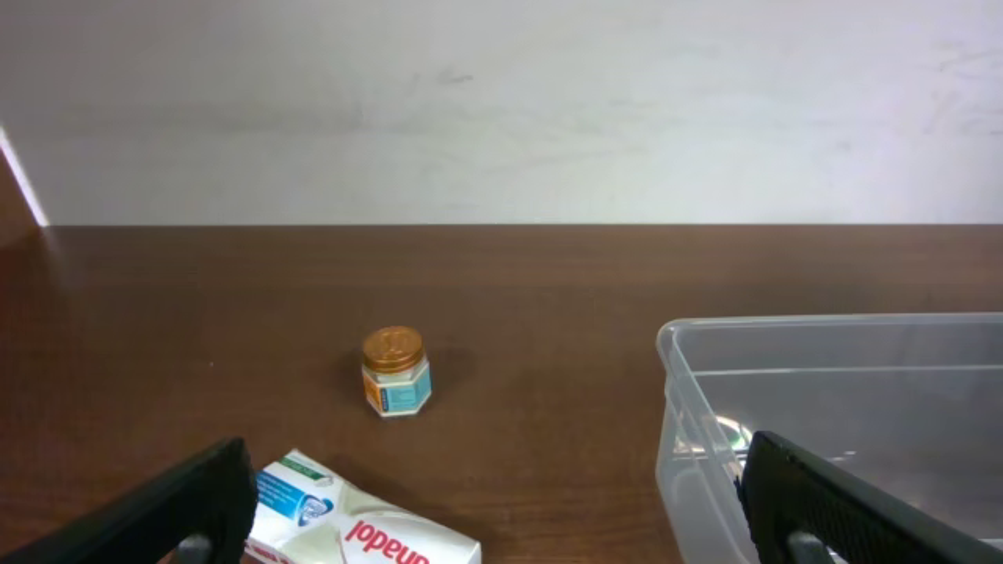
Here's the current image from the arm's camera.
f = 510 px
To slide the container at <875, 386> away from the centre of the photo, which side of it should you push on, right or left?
Left
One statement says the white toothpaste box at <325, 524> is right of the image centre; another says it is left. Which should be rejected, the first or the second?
The first
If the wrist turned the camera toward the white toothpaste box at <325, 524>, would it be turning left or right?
Left
